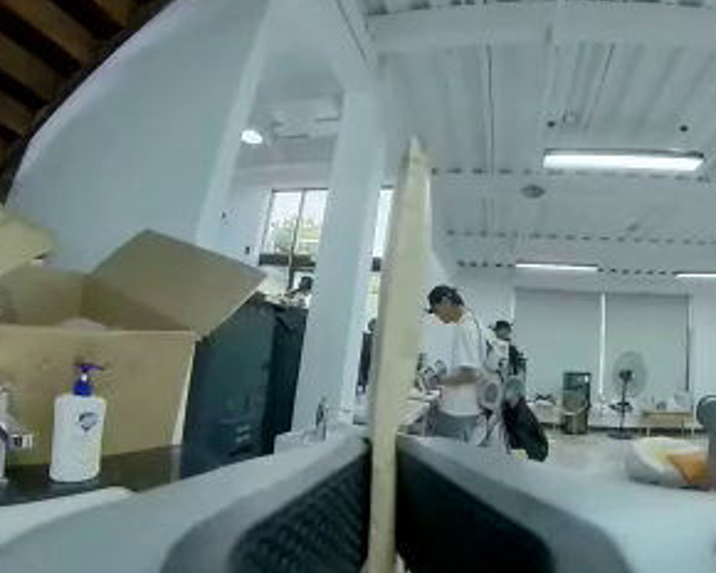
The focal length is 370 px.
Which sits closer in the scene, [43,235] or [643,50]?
[43,235]

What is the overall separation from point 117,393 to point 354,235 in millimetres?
1389

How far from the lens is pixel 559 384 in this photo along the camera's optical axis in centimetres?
523.0

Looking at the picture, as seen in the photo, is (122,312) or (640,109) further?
(640,109)

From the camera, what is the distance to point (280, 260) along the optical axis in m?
6.36

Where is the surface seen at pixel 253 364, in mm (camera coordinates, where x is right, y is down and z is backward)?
(-455, 341, -1582)

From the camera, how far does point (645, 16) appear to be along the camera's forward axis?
125.0 cm

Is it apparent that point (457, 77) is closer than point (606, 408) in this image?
Yes

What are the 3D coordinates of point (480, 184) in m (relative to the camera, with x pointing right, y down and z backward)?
(1.167, -0.973, -3.366)

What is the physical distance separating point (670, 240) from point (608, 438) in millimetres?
3018

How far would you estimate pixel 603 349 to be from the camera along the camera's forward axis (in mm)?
5137

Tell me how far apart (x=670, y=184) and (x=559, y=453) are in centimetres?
332.2

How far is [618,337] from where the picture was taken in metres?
5.11

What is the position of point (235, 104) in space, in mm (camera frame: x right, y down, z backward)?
(-441, -645, -1211)

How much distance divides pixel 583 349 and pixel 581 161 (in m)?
4.00

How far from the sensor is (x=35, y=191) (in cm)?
163.5

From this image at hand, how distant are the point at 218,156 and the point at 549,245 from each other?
455.7 centimetres

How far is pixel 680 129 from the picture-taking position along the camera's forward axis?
2103 millimetres

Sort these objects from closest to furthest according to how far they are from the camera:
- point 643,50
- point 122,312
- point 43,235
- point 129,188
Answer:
1. point 43,235
2. point 122,312
3. point 129,188
4. point 643,50

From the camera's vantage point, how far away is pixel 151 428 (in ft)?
2.43

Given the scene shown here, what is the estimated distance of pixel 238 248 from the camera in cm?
656.8

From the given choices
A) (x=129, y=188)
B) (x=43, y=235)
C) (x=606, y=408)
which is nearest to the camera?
(x=43, y=235)

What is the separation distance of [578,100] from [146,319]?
106.93 inches
